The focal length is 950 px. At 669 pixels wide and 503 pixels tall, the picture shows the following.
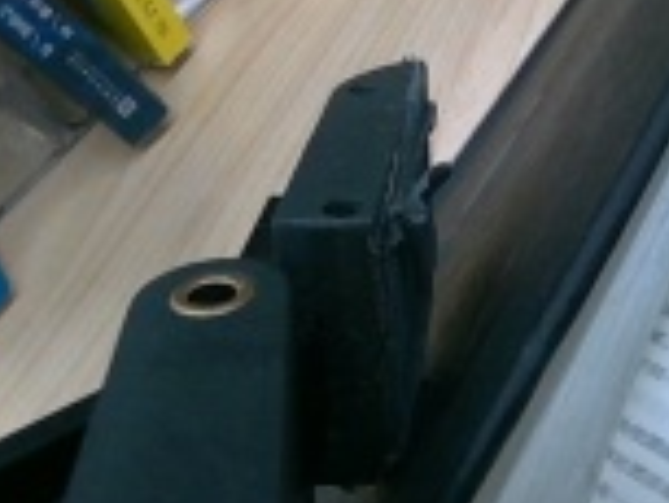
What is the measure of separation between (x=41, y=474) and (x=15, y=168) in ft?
0.864

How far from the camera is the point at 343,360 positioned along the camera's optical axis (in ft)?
0.268

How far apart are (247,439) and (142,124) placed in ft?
0.819

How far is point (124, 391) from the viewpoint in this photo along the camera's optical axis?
0.068m

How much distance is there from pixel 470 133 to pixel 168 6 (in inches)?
4.38

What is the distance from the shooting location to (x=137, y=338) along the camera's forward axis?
0.074 meters

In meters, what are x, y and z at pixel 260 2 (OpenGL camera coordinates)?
(-0.024, 0.085, -0.328)

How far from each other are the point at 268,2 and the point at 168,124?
0.179 ft

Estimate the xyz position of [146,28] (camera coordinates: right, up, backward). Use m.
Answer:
(-0.057, 0.070, -0.306)

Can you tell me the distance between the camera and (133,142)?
304 mm

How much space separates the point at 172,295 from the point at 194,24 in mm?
272

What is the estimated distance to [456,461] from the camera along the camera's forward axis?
0.256 ft

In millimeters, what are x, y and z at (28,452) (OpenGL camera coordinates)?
(-22, -14, -76)

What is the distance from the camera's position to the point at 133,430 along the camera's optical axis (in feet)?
0.213

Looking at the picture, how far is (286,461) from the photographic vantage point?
6.1 cm

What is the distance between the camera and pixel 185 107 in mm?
315

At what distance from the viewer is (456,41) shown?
0.284 m
